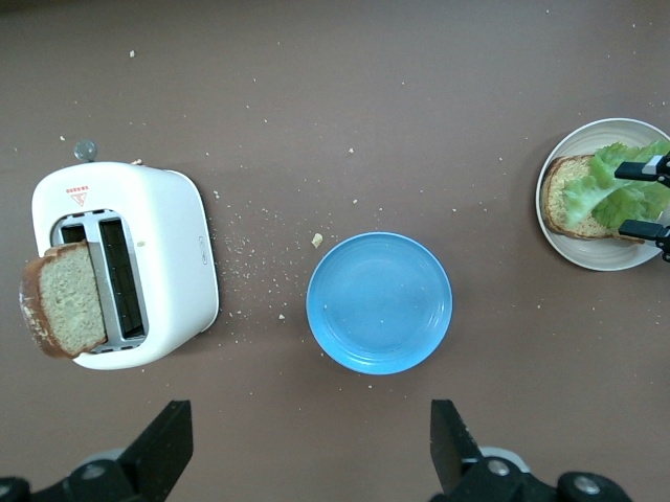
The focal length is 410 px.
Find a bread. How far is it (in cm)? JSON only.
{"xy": [59, 298], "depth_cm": 37.4}
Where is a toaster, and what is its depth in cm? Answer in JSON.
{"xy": [140, 219], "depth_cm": 41.5}
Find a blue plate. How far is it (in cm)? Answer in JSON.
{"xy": [380, 303], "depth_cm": 57.0}
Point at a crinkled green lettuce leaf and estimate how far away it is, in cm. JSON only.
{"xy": [615, 201], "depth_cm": 51.6}
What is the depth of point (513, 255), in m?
0.562
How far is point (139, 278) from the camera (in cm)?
42.0
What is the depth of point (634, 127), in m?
0.526
